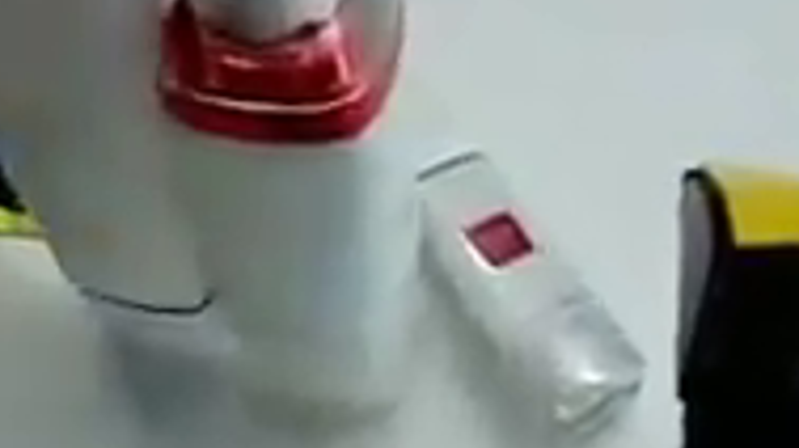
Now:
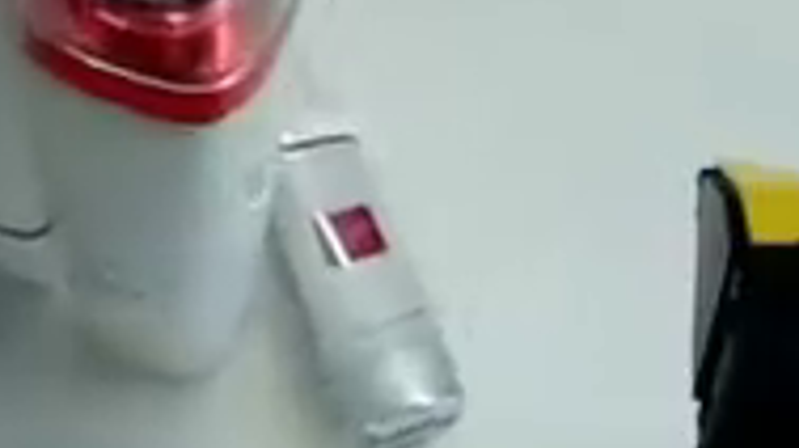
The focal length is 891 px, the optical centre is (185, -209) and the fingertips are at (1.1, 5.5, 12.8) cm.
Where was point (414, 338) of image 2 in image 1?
[576, 323]
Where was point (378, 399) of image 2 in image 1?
[557, 385]
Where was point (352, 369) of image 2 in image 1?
[528, 361]
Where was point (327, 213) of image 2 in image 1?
[468, 227]
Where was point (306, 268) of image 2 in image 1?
[462, 275]
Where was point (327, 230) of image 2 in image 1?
[469, 244]
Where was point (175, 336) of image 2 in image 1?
[349, 368]
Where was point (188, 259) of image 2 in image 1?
[348, 279]
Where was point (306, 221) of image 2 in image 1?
[452, 235]
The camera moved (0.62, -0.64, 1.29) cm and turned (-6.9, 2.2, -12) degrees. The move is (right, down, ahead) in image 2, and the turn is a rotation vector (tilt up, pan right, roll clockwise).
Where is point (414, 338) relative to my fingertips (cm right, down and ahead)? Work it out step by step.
Match in image 1: (576, 323)
Lens distortion: too large to triangulate
Estimated depth ≈ 16.7 cm
Right of the camera ≈ 5.1 cm
Down from the camera ≈ 12.2 cm
Offset = (right, down, depth) − fingertips = (5.1, 12.2, 16.7) − (1.1, 5.5, 12.8) = (4.0, 6.7, 3.9) cm
Is that point where the fingertips would close? no
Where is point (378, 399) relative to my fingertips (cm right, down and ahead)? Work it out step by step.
Match in image 1: (557, 385)
Lens distortion: too large to triangulate
Estimated depth ≈ 15.6 cm
Right of the camera ≈ 4.1 cm
Down from the camera ≈ 13.1 cm
Offset = (right, down, depth) − fingertips = (4.1, 13.1, 15.6) − (1.1, 5.5, 12.8) = (3.0, 7.6, 2.8) cm
Is that point where the fingertips would close? no
